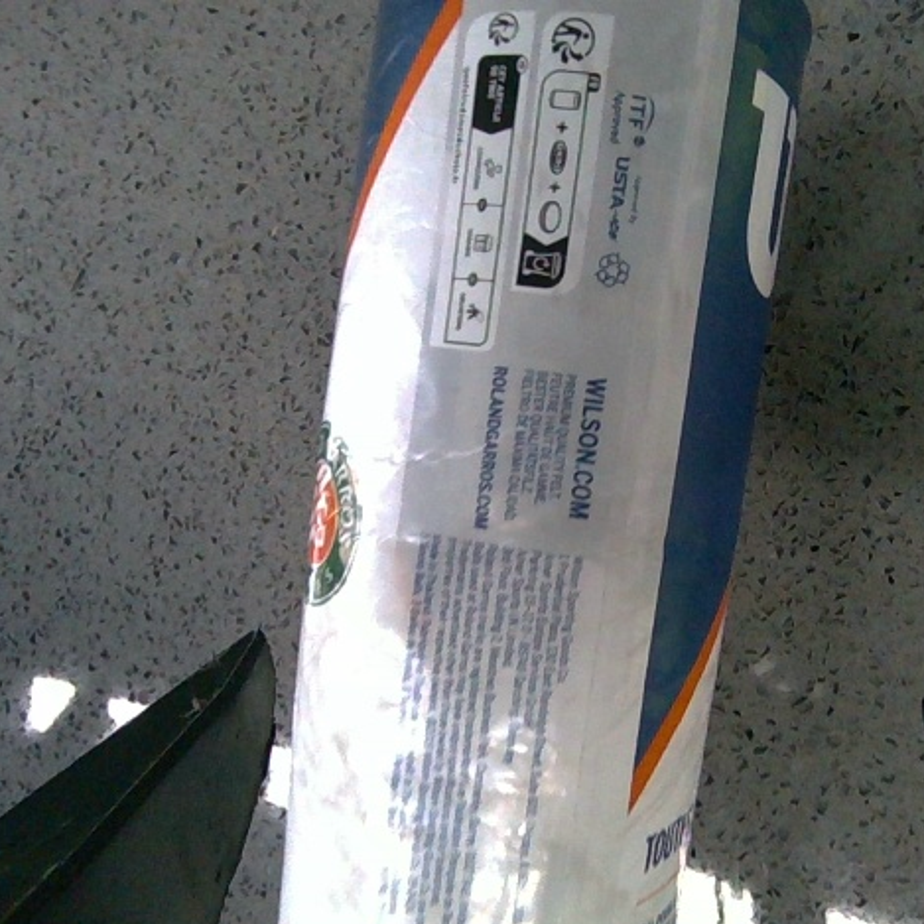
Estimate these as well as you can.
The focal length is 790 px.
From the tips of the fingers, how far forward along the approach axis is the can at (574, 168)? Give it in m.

0.025m more.

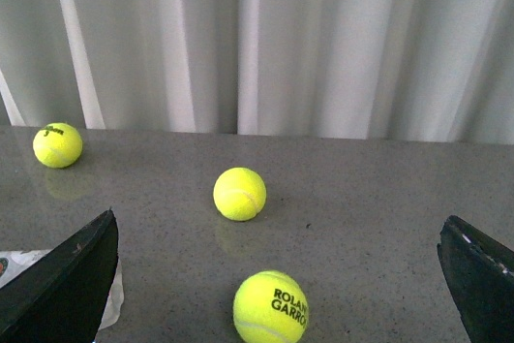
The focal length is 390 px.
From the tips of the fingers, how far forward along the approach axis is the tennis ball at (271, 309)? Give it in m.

0.134m more.

